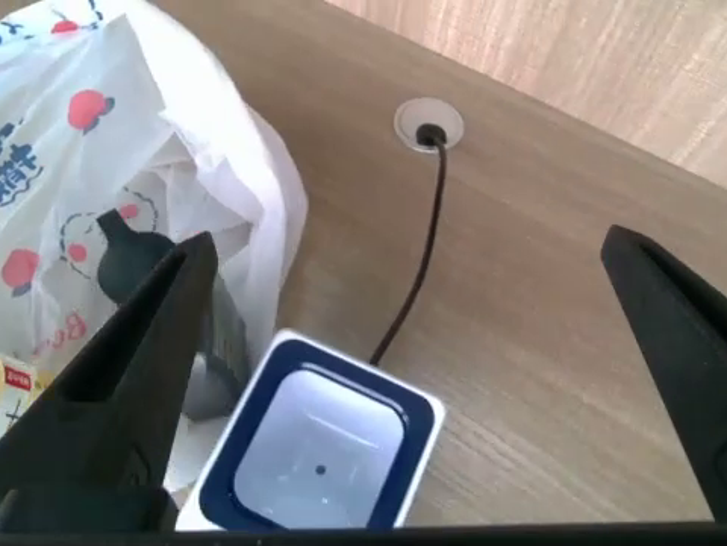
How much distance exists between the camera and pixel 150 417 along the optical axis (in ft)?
0.272

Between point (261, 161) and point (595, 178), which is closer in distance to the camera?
point (261, 161)

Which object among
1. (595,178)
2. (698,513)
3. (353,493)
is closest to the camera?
(353,493)

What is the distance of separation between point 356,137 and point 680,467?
32.5cm

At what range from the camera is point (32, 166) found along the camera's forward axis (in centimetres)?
29.4

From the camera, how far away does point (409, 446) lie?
0.746 ft

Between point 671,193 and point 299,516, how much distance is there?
36.9 cm

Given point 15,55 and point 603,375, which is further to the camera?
point 603,375

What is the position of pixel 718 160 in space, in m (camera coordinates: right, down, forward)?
(0.260, -0.083, 0.354)

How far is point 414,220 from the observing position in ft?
1.208

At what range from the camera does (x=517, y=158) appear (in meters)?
0.407

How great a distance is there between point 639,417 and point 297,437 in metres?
0.222

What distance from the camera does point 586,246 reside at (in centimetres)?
36.8

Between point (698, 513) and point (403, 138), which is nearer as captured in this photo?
point (698, 513)

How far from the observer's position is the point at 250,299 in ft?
0.901

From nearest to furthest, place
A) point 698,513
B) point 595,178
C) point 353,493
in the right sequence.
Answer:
1. point 353,493
2. point 698,513
3. point 595,178

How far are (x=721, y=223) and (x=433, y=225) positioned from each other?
9.18 inches

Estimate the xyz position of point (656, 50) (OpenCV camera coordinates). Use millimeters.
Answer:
(199, -151, 329)

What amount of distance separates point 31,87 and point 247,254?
14.8 cm

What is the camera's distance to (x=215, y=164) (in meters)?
0.321

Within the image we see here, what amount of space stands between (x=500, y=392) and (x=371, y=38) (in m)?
0.339

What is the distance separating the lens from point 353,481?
222mm

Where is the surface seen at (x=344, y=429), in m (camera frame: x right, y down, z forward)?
(-0.009, 0.073, 0.230)
